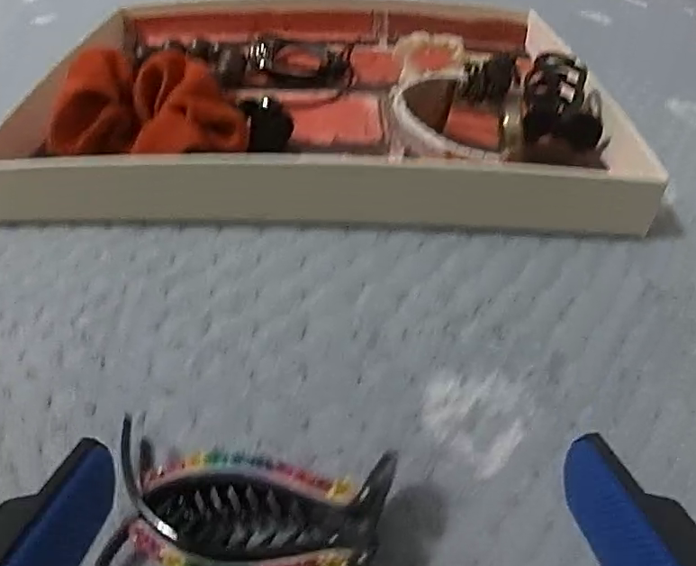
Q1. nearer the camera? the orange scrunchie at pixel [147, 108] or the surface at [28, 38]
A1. The orange scrunchie at pixel [147, 108]

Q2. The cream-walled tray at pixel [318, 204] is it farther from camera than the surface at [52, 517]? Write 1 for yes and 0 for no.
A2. 1

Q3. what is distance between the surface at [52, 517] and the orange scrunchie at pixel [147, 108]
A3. 20.2 cm

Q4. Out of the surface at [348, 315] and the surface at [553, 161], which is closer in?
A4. The surface at [348, 315]

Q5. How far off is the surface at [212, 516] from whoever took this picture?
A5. 13.2 cm

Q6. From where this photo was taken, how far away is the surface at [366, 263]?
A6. 22.3 cm

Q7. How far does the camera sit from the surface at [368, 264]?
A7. 22.3 cm

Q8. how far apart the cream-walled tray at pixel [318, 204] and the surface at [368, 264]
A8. 3.3 cm

